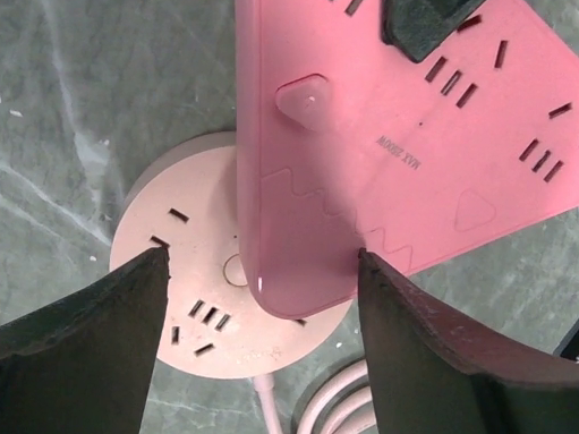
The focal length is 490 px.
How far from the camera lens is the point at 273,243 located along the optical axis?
0.143m

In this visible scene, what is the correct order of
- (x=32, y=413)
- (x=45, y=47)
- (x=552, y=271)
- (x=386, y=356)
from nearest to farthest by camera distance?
(x=32, y=413)
(x=386, y=356)
(x=45, y=47)
(x=552, y=271)

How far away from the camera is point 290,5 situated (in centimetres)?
11.7

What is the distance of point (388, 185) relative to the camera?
0.143 metres

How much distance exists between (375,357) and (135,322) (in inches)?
2.24

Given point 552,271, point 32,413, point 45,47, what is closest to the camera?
point 32,413

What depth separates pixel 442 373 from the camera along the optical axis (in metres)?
0.069

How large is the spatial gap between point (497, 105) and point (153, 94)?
0.420 ft

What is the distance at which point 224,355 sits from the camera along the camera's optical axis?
20.8cm

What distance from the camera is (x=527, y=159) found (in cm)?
15.0

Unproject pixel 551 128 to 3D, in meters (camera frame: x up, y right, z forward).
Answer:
(0.027, 0.079, 0.148)

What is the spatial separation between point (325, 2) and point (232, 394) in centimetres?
19.8

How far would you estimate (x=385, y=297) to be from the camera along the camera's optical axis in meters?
0.107

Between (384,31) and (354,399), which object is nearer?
(384,31)

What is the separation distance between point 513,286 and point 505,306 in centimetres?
1.2

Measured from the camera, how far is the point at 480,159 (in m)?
0.147

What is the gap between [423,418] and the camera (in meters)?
0.078

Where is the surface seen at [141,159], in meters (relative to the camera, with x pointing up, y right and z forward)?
(0.024, -0.062, 0.202)

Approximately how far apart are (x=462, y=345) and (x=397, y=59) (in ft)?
0.261

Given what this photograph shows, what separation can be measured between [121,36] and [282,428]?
8.19 inches

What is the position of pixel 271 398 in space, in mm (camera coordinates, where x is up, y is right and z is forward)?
(-91, -9, 249)

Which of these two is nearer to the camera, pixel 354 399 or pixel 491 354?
pixel 491 354

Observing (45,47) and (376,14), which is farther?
(45,47)
